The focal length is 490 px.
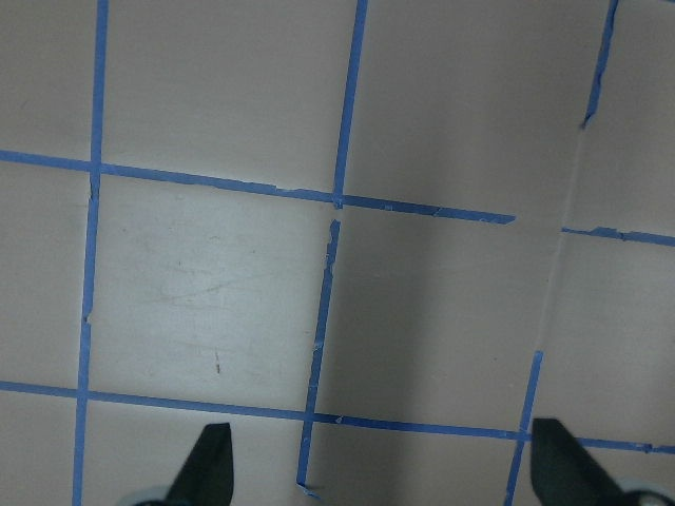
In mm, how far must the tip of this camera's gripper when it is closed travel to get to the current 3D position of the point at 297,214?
356

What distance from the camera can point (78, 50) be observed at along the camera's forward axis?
461 mm

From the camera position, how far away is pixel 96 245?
492 millimetres

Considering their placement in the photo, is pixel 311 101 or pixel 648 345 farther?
pixel 648 345

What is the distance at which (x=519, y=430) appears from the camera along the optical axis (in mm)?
551

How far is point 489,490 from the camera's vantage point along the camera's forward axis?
56.2 centimetres

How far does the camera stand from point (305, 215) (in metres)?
0.498

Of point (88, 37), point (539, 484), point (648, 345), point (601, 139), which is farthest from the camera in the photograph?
point (648, 345)

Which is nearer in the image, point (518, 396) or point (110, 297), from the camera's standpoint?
point (110, 297)

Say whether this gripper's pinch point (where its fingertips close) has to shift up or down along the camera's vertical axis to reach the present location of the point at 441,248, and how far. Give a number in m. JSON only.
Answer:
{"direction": "up", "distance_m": 0.065}

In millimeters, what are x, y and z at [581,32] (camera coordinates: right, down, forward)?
(238, -220, 482)

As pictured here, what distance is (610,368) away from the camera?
0.545 meters

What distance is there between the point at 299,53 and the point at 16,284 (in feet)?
1.201

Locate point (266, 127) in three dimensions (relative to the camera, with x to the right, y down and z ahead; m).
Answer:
(-0.073, -0.126, 0.481)

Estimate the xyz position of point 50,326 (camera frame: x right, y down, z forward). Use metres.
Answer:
(-0.300, 0.074, 0.504)

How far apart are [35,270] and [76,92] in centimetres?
18.2

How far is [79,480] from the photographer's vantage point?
0.534 metres

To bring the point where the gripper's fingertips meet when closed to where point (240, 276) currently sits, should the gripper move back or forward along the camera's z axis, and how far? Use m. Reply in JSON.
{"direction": "forward", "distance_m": 0.345}

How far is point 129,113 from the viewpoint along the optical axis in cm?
47.3

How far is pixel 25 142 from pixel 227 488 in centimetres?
46.5

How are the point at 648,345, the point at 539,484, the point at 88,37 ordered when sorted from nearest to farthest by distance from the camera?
the point at 539,484 < the point at 88,37 < the point at 648,345

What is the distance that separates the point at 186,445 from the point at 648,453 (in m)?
0.527

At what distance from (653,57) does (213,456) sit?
0.562 m

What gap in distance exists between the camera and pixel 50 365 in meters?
0.510

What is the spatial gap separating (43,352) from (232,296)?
20.5 centimetres

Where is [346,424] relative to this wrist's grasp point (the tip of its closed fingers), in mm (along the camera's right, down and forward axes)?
(-6, 129, 379)
